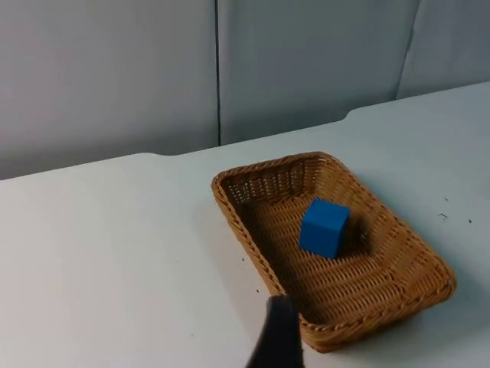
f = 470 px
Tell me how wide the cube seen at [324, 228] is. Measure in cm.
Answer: About 5 centimetres.
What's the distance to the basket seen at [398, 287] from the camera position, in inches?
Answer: Roughly 22 inches from the viewpoint.
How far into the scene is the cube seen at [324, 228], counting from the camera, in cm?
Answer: 58 centimetres or so.
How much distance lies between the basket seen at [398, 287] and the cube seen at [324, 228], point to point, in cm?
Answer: ~11 centimetres
